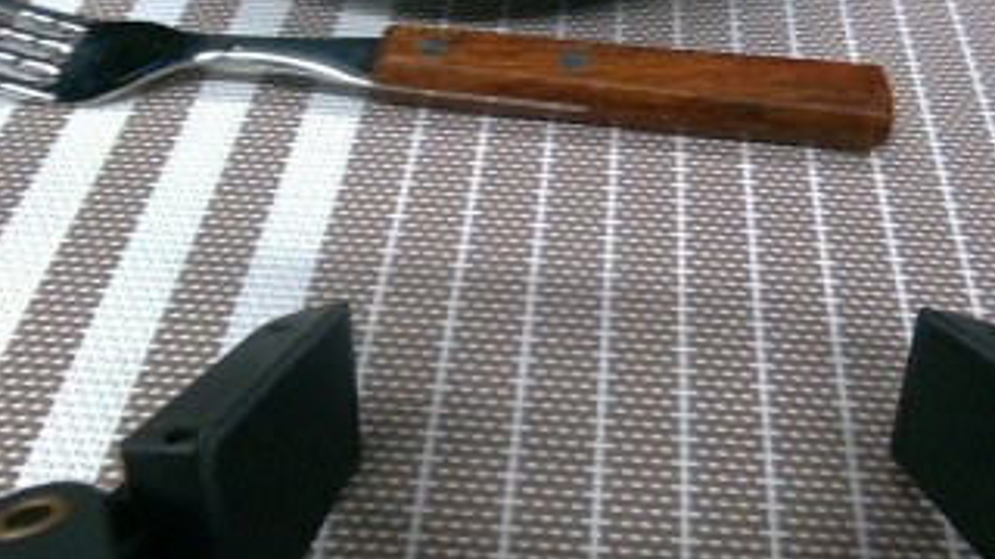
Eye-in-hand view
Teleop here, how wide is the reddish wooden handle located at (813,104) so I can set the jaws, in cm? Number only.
1.5
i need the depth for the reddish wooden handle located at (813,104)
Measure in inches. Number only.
4.9
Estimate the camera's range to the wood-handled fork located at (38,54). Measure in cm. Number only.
13.8
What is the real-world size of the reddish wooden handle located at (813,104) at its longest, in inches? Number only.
3.8
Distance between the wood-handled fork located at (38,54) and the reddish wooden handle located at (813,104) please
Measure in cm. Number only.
15.5
